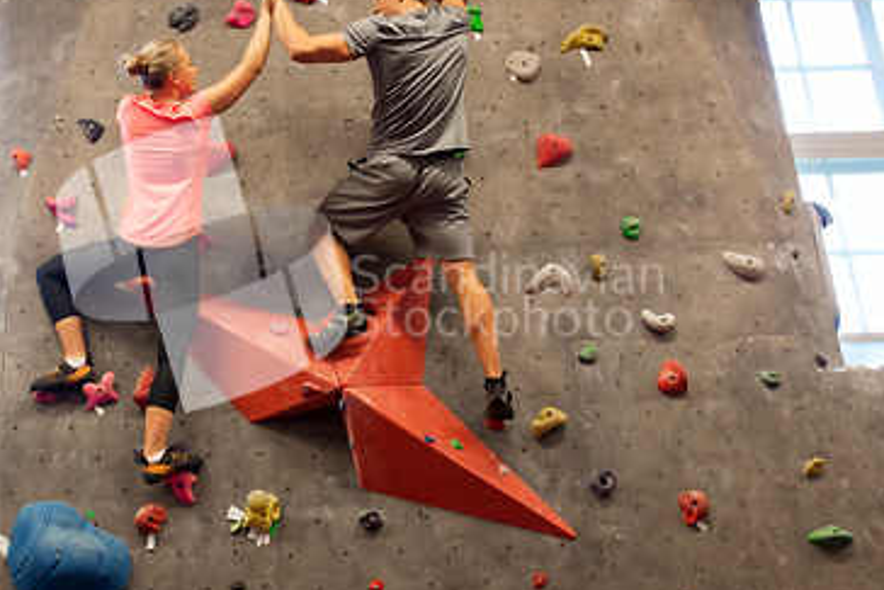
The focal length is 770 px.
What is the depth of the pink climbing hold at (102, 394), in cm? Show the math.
Opposite edges: (82, 390), (114, 378)
Physical span ≈ 11.9 cm
Apparent span = √((114 - 82)² + (390 - 378)²) = 34 px
Distance from the camera = focal length × physical span / apparent span = 770 × 11.9 / 34 = 269.5 cm
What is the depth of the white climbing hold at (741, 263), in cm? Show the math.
Opposite edges: (722, 260), (765, 269)
Physical span ≈ 16.8 cm
Apparent span = √((765 - 722)² + (269 - 260)²) = 44 px
Distance from the camera = focal length × physical span / apparent span = 770 × 16.8 / 44 = 294.0 cm
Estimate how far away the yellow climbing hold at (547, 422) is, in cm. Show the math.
Opposite edges: (531, 432), (565, 413)
Physical span ≈ 13.7 cm
Apparent span = √((565 - 531)² + (432 - 413)²) = 39 px
Distance from the camera = focal length × physical span / apparent span = 770 × 13.7 / 39 = 270.5 cm
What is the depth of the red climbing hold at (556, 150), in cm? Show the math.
Opposite edges: (535, 150), (573, 150)
Physical span ≈ 14.9 cm
Apparent span = 573 - 535 = 38 px
Distance from the camera = focal length × physical span / apparent span = 770 × 14.9 / 38 = 301.9 cm
